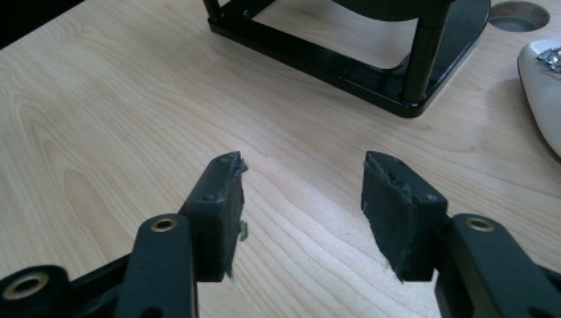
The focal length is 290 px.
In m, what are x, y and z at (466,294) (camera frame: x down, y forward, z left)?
(0.029, 0.061, -0.040)

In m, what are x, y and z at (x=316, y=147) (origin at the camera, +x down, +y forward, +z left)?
(-0.009, 0.231, -0.030)

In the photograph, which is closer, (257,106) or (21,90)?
(257,106)

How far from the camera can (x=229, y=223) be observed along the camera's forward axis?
0.08m

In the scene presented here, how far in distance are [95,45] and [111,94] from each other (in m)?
0.12

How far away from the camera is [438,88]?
230mm

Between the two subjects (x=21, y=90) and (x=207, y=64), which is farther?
(x=21, y=90)

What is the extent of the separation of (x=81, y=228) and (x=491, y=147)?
1.048ft

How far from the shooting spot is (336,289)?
173 mm

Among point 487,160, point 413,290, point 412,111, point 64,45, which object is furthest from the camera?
point 64,45

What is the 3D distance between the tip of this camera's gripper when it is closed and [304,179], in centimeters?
10.6

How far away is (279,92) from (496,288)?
24.2cm

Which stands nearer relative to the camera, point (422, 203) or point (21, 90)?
point (422, 203)

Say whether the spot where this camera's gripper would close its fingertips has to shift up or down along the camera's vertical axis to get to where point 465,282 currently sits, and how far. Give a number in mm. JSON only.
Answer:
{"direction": "down", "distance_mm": 19}

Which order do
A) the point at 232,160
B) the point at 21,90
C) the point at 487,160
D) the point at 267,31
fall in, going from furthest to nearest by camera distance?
the point at 21,90 > the point at 267,31 > the point at 487,160 > the point at 232,160

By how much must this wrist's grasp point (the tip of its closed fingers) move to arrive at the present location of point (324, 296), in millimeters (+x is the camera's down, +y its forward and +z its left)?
(76, 60, -18)

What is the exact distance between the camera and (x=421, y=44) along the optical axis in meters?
0.18

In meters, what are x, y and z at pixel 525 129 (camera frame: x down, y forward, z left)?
(-0.021, 0.207, -0.178)

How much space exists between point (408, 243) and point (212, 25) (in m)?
0.34

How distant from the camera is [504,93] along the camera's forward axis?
0.743 ft

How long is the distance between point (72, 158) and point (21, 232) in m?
0.07

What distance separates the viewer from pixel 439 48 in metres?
0.25

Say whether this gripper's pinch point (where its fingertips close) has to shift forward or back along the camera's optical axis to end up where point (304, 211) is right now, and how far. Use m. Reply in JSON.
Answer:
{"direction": "forward", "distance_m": 0.091}

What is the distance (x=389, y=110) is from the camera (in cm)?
23.5

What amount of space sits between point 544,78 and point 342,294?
196 millimetres

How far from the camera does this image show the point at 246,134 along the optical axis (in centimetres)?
25.2

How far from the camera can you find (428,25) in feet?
0.56
